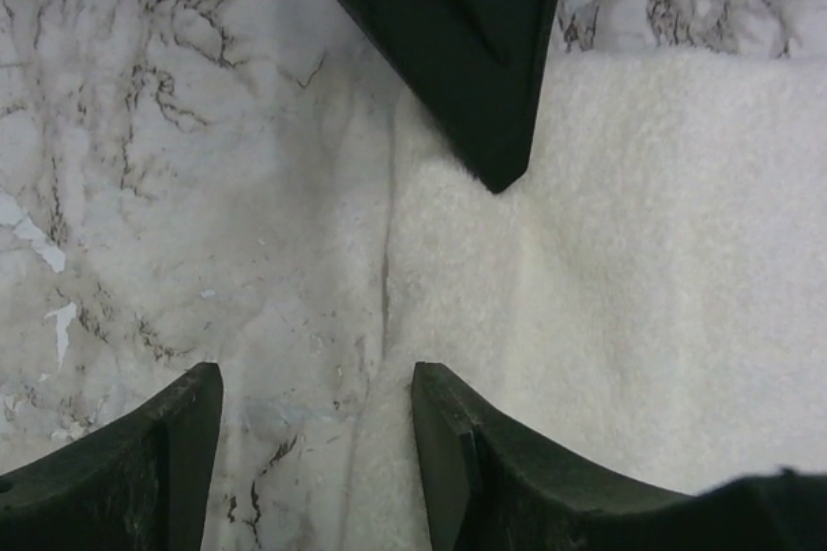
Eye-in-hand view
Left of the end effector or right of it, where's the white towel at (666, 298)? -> right
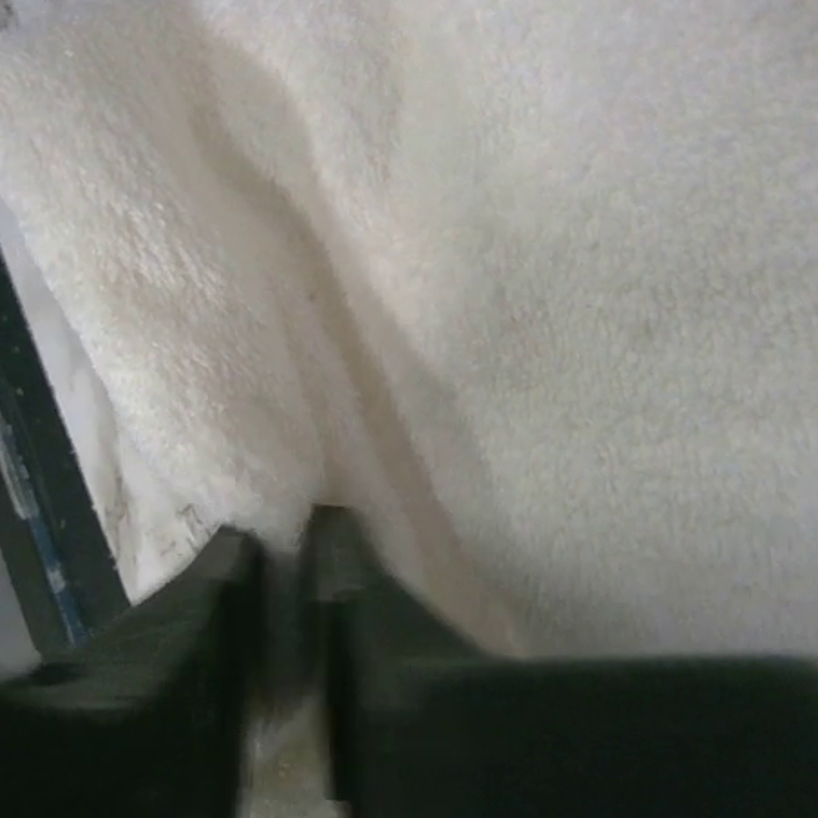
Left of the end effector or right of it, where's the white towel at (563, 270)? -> right
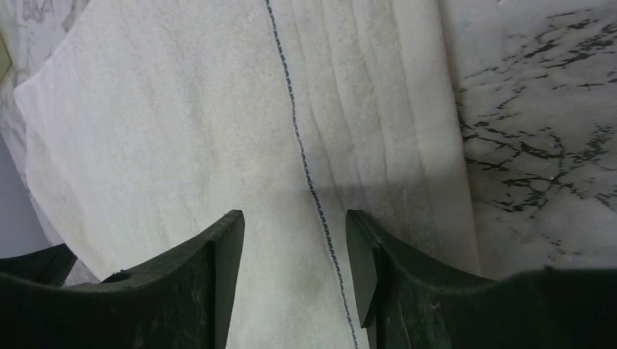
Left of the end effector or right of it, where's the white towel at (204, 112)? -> left
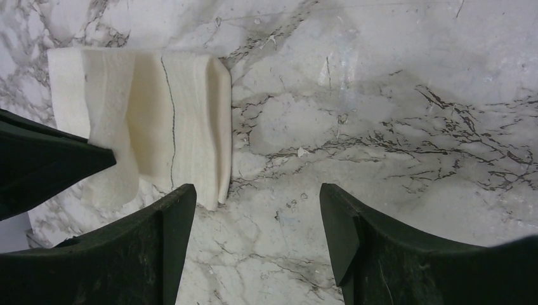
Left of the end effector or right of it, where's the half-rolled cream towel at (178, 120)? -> left
